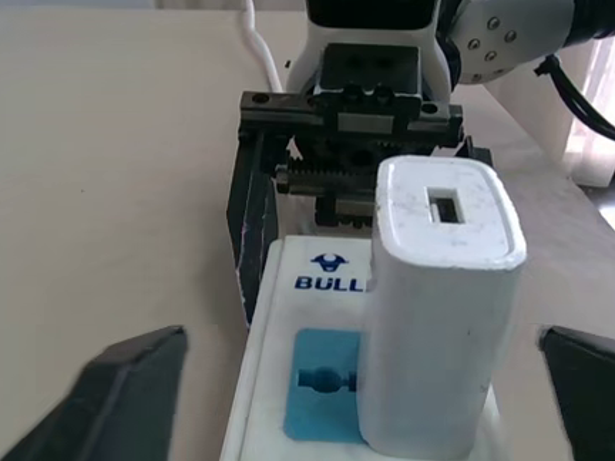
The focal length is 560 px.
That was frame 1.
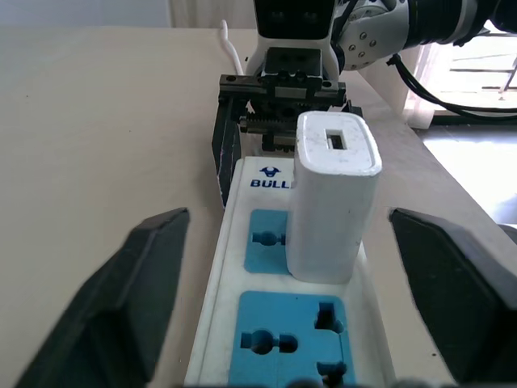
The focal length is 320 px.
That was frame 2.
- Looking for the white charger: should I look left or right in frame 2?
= right
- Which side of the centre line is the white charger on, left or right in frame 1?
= right
